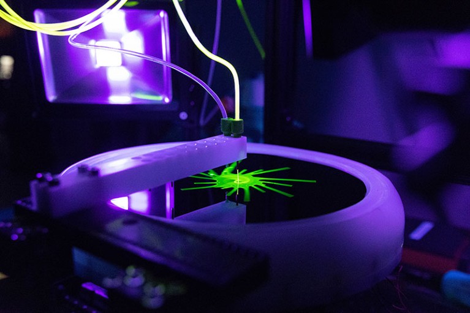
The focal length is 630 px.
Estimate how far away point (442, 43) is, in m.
0.780
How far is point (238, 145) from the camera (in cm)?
70.5
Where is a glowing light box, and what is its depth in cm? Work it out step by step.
Position in the image: (104, 64)
Opposite edges: (40, 60), (169, 58)
Apparent size = √((169 − 40)² + (60 − 58)²) = 129 px
Physical size ≈ 19.0 cm
Depth = focal length × physical size / apparent size = 630 × 19.0 / 129 = 92.8 cm
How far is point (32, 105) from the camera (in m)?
0.935
